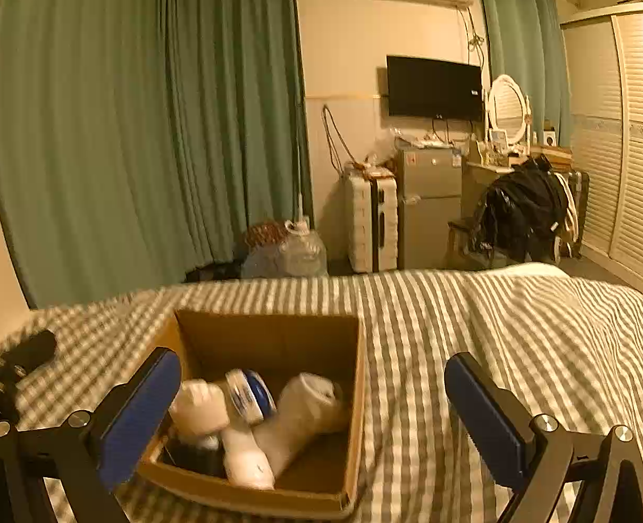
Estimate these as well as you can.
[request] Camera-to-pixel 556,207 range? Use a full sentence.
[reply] Pixel 556,207 sits 1046 millimetres from the camera.
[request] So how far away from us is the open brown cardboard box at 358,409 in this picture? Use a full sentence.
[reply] The open brown cardboard box at 358,409 lies at roughly 234 millimetres from the camera.
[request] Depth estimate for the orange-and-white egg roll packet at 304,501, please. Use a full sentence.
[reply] There isn't an orange-and-white egg roll packet in this view.
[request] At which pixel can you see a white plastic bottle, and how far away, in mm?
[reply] 246,457, 252 millimetres
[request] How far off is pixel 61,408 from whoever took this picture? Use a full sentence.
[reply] The depth of pixel 61,408 is 263 millimetres.
